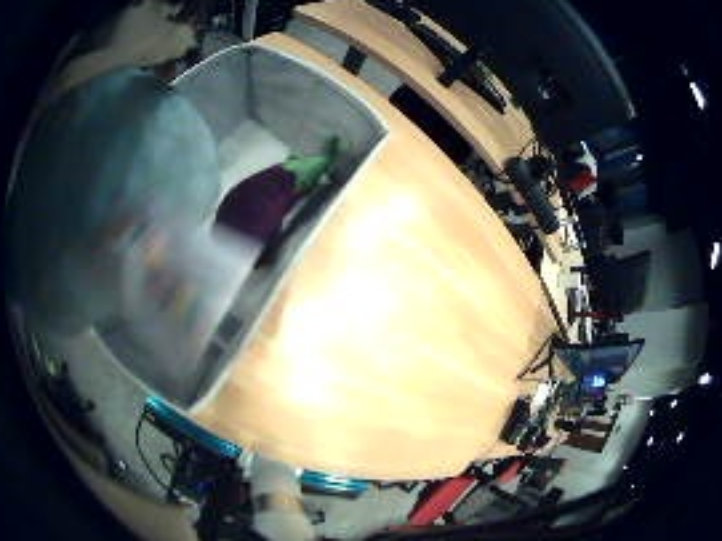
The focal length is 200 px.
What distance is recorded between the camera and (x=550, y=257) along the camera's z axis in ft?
1.86

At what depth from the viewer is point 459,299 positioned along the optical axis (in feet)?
1.37

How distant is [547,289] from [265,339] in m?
1.11

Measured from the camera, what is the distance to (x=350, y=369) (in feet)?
1.05

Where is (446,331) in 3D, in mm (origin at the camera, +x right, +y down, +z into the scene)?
(178, 133, 400)

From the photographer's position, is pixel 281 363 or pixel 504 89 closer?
pixel 281 363

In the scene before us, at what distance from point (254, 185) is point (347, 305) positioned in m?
0.22

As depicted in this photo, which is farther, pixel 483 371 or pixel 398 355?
pixel 483 371

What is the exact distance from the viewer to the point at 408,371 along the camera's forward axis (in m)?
0.36

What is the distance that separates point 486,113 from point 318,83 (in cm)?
59.3

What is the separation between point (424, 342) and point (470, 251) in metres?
0.24

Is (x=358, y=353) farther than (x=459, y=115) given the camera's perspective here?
No

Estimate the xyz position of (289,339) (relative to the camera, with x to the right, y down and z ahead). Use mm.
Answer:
(-107, 105, 287)

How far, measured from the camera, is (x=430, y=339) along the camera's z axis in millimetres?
383

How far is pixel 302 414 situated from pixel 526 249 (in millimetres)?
1876

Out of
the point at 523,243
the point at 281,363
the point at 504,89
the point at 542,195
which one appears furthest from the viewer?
the point at 523,243

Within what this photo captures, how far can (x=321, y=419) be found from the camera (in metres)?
0.30

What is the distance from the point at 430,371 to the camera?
38.1cm

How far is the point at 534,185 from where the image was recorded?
401 millimetres

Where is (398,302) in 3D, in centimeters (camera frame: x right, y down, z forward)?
(6.7, 5.9, 35.8)

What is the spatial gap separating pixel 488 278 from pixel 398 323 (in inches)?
11.47

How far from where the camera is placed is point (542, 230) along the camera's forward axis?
1.623ft

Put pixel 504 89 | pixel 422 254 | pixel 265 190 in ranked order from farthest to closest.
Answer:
1. pixel 504 89
2. pixel 422 254
3. pixel 265 190
